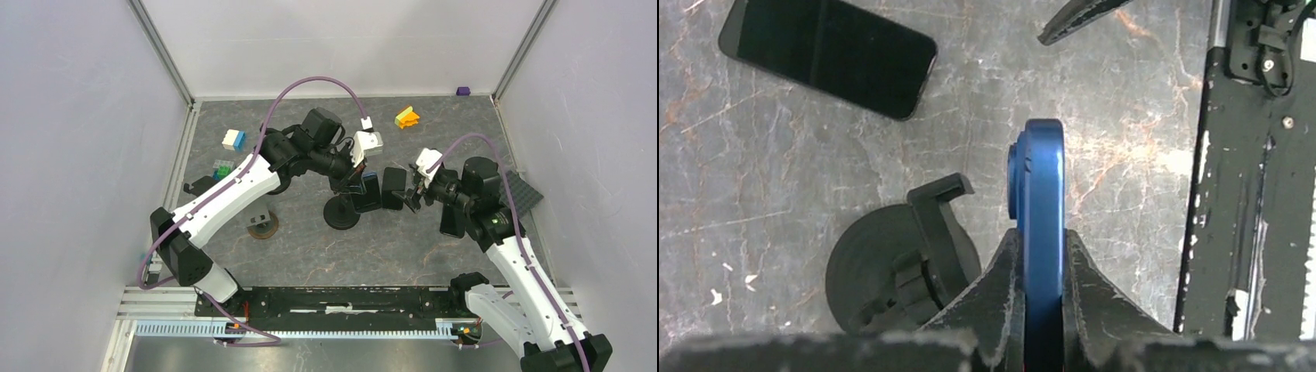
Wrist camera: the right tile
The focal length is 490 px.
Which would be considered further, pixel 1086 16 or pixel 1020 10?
pixel 1020 10

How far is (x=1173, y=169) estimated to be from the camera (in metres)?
0.41

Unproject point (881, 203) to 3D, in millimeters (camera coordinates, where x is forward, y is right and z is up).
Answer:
(392, -78, -13)

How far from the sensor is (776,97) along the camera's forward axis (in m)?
0.39

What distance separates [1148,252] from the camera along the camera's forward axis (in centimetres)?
40.1

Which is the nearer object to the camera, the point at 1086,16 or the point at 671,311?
the point at 1086,16

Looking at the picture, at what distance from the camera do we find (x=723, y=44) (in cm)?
38.2

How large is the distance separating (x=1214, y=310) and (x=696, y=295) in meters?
0.40

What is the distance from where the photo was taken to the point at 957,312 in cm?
8.7

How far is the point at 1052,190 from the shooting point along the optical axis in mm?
92

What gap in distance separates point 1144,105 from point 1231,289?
6.91 inches

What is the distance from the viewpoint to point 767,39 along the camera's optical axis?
15.15 inches

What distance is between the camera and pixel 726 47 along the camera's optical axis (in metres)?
0.38

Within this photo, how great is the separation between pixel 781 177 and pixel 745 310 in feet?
0.32

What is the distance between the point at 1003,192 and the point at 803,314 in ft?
0.57

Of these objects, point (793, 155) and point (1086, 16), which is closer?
point (1086, 16)

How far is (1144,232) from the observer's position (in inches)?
15.80

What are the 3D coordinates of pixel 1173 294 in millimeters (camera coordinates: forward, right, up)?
(400, 156, -92)

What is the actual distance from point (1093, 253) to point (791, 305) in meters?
0.23

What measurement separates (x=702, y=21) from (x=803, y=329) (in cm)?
23.9

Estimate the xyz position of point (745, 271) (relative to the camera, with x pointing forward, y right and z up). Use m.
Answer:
(0.385, -0.173, -0.061)
